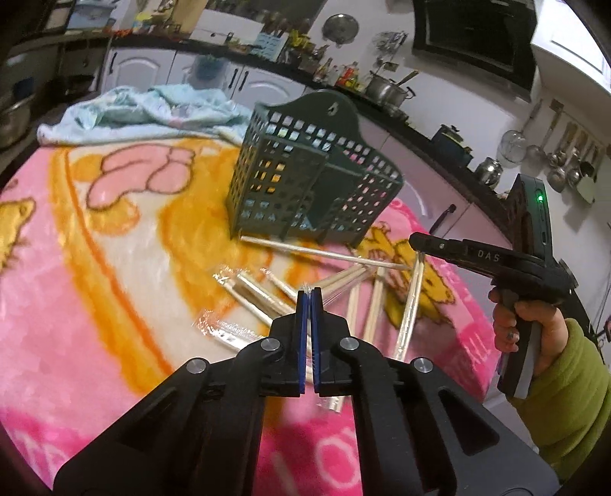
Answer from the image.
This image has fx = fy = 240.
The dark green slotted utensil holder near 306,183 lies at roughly 22 cm from the camera.
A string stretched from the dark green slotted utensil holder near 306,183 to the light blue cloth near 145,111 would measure 35 cm.
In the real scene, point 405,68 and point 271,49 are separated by 101 cm, point to point.
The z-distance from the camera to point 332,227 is 28 cm.
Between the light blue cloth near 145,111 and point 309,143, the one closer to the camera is point 309,143.
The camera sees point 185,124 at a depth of 34 cm.
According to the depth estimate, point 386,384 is 6 cm from the camera.
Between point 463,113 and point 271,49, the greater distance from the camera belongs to point 271,49.
